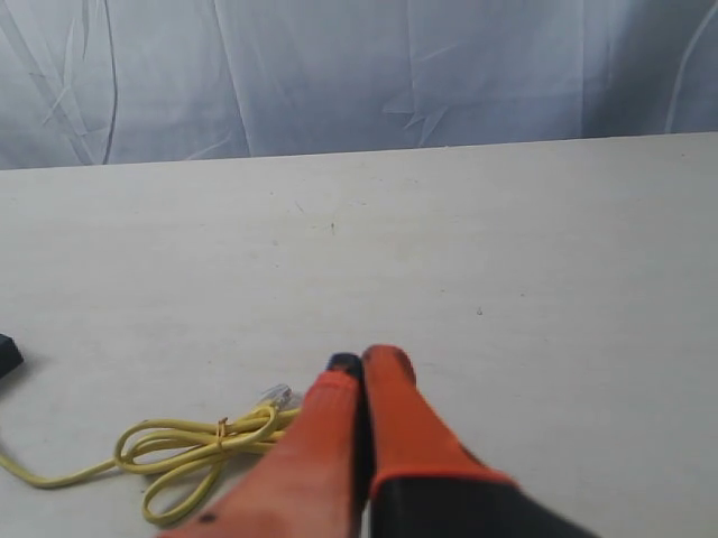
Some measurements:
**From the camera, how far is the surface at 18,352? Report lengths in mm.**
405

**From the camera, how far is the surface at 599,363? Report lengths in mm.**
359

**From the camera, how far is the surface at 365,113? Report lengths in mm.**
789

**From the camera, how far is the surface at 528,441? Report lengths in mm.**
315

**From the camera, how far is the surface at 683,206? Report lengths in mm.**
511

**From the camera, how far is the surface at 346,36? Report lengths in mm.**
737

